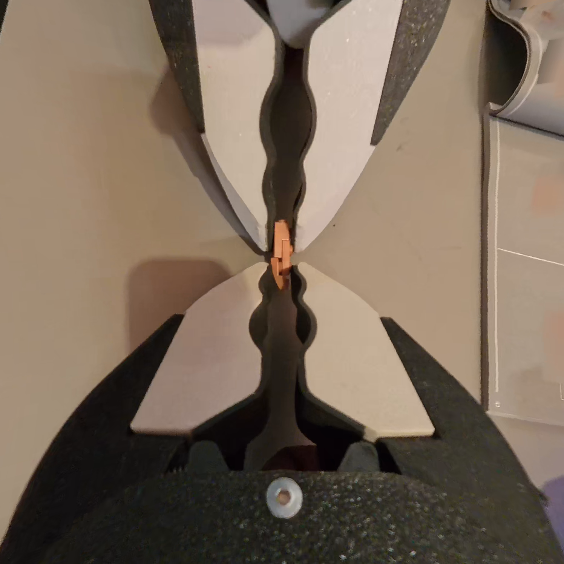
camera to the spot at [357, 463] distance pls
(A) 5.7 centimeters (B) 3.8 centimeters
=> (A) 5.7 centimeters
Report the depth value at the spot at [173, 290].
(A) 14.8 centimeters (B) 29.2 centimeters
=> (A) 14.8 centimeters
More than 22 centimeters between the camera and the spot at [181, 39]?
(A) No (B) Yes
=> (A) No
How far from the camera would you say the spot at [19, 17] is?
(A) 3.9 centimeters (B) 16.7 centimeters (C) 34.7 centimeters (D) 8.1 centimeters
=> (B) 16.7 centimeters
